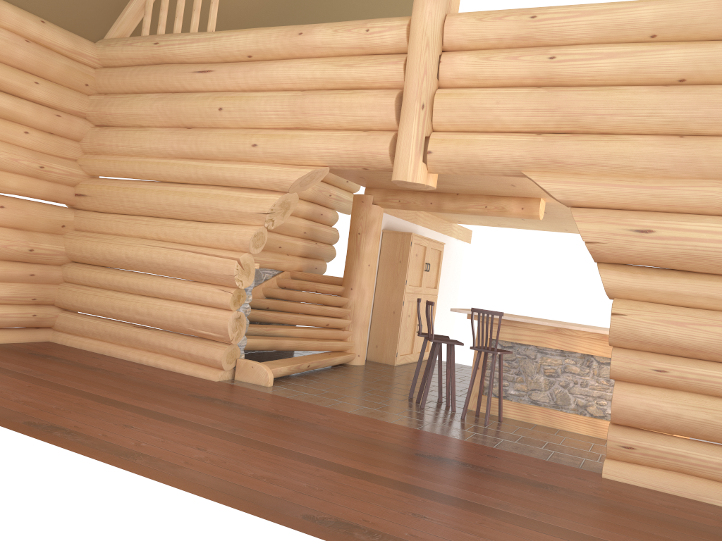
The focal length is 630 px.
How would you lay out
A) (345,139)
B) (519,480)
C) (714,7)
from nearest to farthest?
(519,480) < (714,7) < (345,139)

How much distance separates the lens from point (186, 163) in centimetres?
825

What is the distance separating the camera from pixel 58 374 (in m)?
6.96

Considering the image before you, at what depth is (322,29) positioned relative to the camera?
744 centimetres

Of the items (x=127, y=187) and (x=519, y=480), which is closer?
(x=519, y=480)

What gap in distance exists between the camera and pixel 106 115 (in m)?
8.91

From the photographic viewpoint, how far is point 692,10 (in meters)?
5.68

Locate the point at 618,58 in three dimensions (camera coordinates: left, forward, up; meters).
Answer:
(-2.46, 5.98, 2.02)

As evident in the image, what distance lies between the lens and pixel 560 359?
763cm

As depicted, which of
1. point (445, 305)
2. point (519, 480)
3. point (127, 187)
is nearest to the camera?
point (519, 480)

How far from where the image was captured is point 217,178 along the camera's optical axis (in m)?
8.00

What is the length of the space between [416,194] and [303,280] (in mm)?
2577

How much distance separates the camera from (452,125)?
6.69 metres

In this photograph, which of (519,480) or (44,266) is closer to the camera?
(519,480)

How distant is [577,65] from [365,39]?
2.41 m

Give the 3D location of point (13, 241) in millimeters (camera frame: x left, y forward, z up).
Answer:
(4612, 8305, 389)

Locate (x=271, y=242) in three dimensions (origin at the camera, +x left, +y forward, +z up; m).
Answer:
(1.49, 10.42, 0.46)

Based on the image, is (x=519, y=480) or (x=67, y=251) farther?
(x=67, y=251)

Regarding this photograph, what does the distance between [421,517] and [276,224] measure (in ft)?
15.4

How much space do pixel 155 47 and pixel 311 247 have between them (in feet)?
14.5

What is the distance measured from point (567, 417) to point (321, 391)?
302 cm

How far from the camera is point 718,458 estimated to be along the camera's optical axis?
17.5 feet

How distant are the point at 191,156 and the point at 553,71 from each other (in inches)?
182
